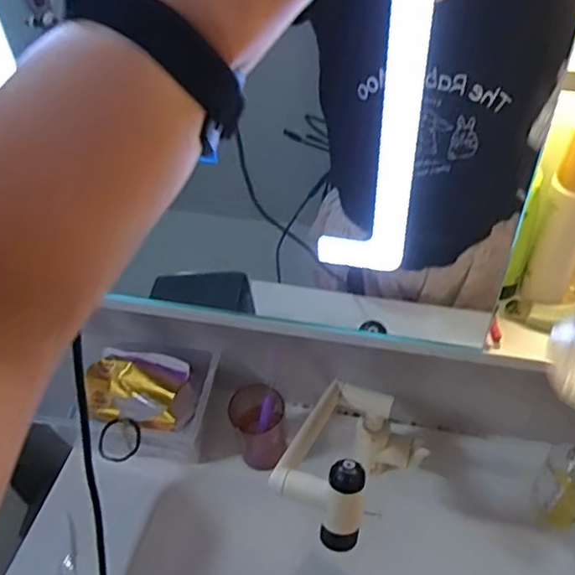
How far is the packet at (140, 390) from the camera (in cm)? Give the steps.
Endpoints: (86, 390), (195, 390)
True size ~ 13.5 cm
Size in pixels = 195 - 86 = 109 px
Focal length ~ 600 px
Depth = focal length * true size / size in pixels = 600 * 13.5 / 109 = 74.3 cm
